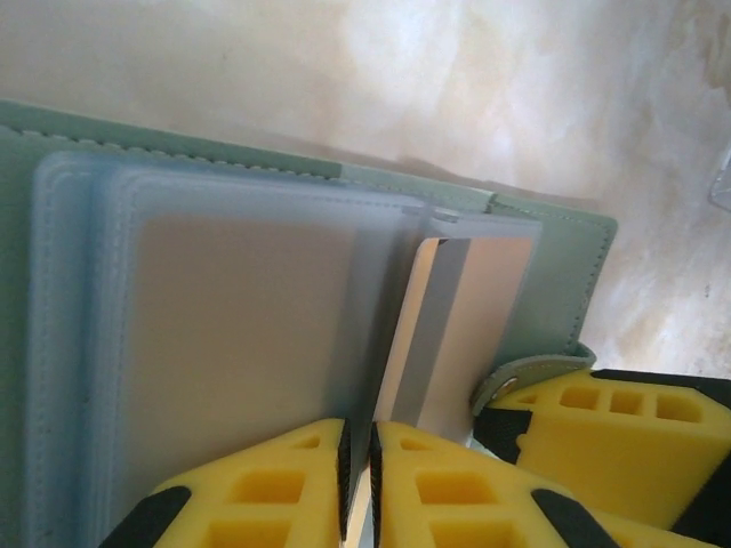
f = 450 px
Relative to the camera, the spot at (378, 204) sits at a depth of 81 mm.
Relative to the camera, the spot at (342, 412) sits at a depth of 94 mm.
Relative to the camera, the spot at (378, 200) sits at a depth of 81 mm.
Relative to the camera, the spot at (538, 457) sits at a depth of 130 mm.
